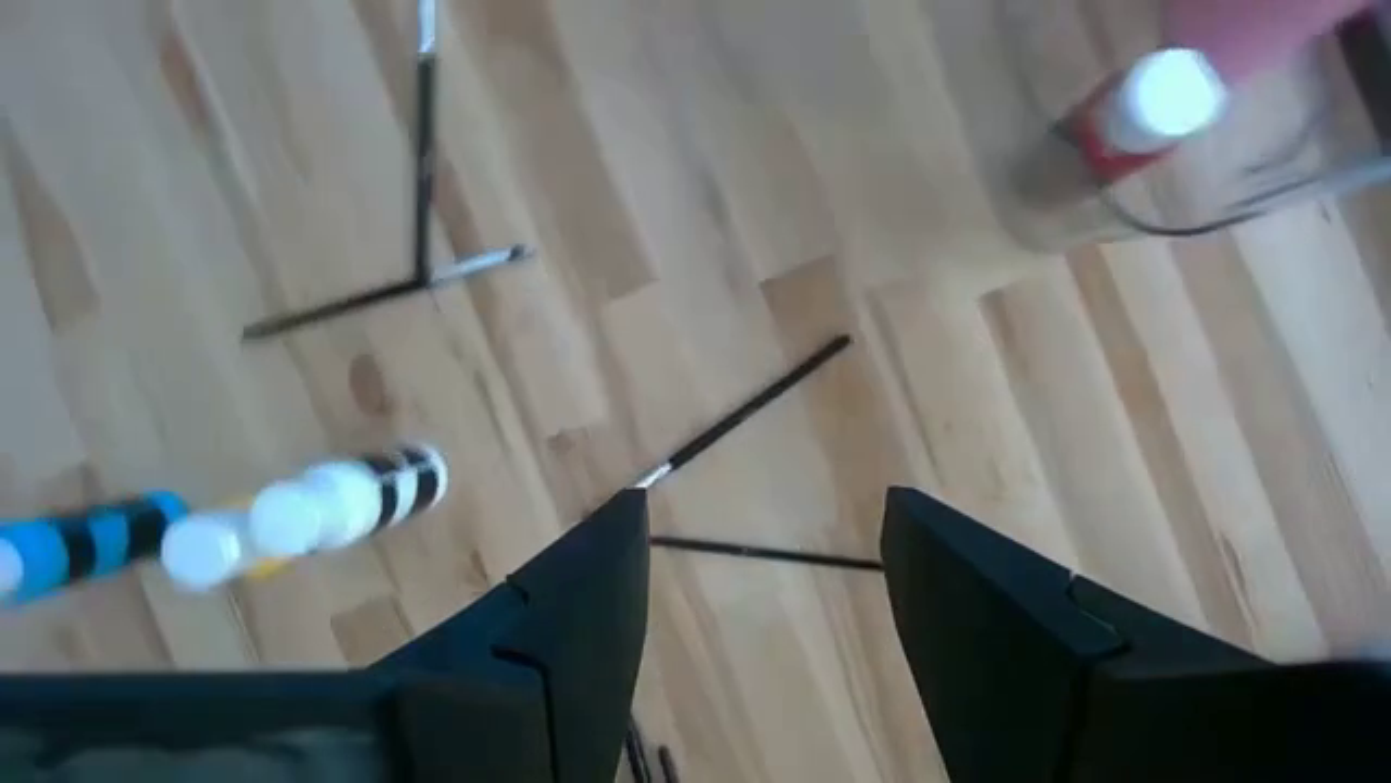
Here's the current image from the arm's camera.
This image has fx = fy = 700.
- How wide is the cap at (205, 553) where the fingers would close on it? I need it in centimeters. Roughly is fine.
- 3 centimeters
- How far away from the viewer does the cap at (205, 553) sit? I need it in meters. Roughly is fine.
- 0.25 meters
